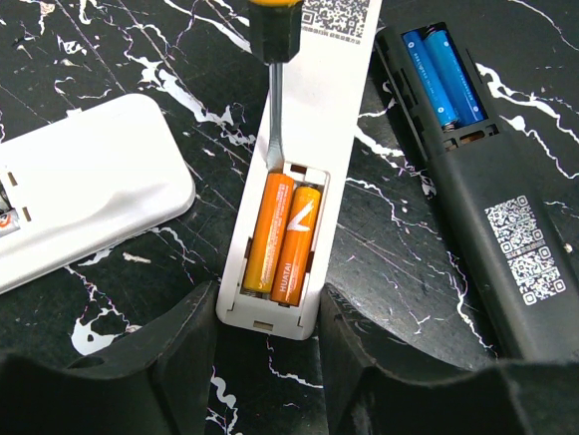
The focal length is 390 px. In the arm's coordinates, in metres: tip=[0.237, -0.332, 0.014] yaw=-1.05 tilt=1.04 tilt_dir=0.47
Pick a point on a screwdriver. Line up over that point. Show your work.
Screwdriver: pixel (275, 19)
Going straight down, the gripper lands at: (266, 293)
Error right in the picture ≈ -0.004 m
Error up in the picture ≈ 0.063 m
Picture right, in the arm's axes = (cos(yaw), sin(yaw)) = (cos(-1.05), sin(-1.05)) = (0.498, -0.867)
Picture up, in the arm's axes = (-sin(yaw), cos(yaw)) = (0.867, 0.498)
Move = error right * picture right + error up * picture up = -0.004 * (0.498, -0.867) + 0.063 * (0.867, 0.498) = (0.053, 0.035) m
New position = tip + move = (0.237, -0.332) + (0.053, 0.035) = (0.290, -0.297) m
Distance to move = sqrt(0.053^2 + 0.035^2) = 0.064 m
Already lined up (within 0.02 m)? 0.064 >= 0.02, so no
